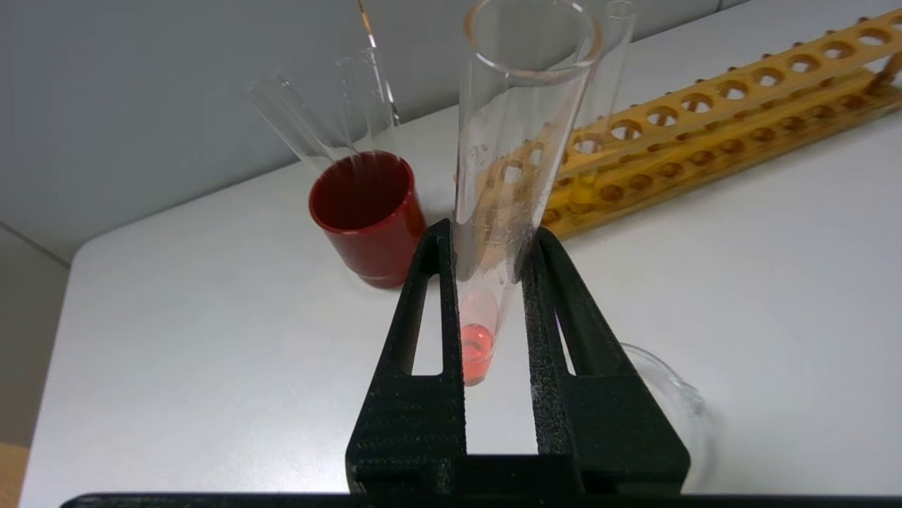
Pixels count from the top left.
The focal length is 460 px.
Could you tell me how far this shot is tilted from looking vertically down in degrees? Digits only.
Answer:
35
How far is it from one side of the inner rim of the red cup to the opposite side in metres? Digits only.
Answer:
0.073
